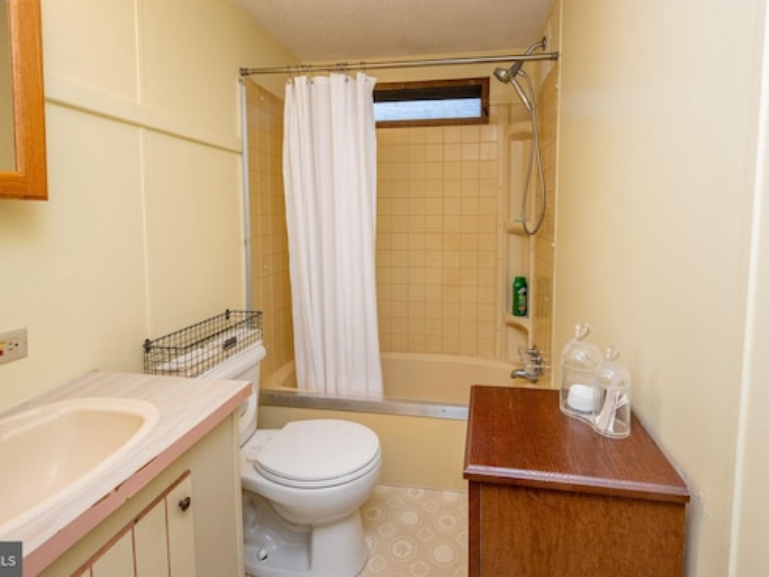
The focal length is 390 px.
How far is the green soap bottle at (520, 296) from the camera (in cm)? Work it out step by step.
Edges: (520, 275), (520, 317)
Physical size ≈ 27.3 cm
Size in pixels = 317 - 275 = 42 px
Depth = focal length · physical size / size in pixels = 390 · 27.3 / 42 = 253.5 cm
